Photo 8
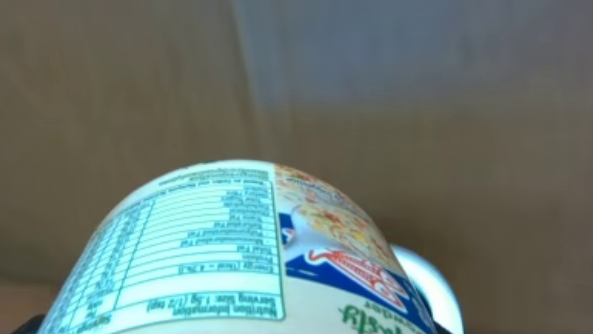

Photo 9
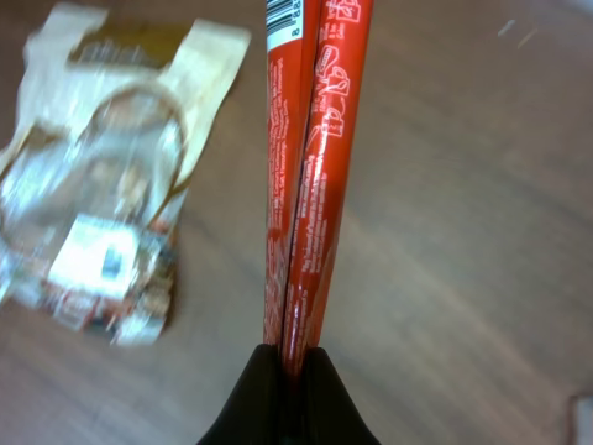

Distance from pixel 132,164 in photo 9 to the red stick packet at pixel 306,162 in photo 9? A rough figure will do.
Measured in 3D, the distance from the red stick packet at pixel 306,162 in photo 9 to pixel 132,164 in photo 9 is 21 cm.
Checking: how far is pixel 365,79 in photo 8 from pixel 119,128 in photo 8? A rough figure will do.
Measured point to point, pixel 365,79 in photo 8 and pixel 119,128 in photo 8 are 11 cm apart.
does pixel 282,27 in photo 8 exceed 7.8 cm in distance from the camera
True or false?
true
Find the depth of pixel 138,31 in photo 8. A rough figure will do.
Pixel 138,31 in photo 8 lies at roughly 18 cm from the camera.
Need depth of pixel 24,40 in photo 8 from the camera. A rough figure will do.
In camera coordinates, pixel 24,40 in photo 8 has a depth of 20 cm.
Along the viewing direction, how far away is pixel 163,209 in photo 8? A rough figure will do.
Along the camera's viewing axis, pixel 163,209 in photo 8 is 8 cm out.
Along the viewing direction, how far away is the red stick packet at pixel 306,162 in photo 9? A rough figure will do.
The estimated depth of the red stick packet at pixel 306,162 in photo 9 from the camera is 8 cm.
